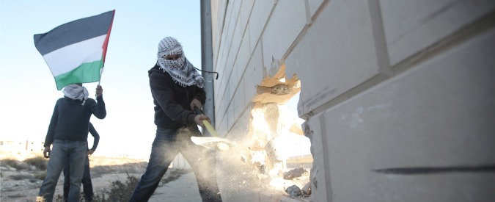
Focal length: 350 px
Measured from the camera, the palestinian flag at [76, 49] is 4542 millimeters away.
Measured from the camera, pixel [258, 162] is 2457 millimeters away.
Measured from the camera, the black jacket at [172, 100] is 2490 millimeters away.
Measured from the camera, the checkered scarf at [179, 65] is 2838 millimeters away.
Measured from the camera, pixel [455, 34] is 874 millimeters away.
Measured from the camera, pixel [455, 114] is 874 millimeters away.
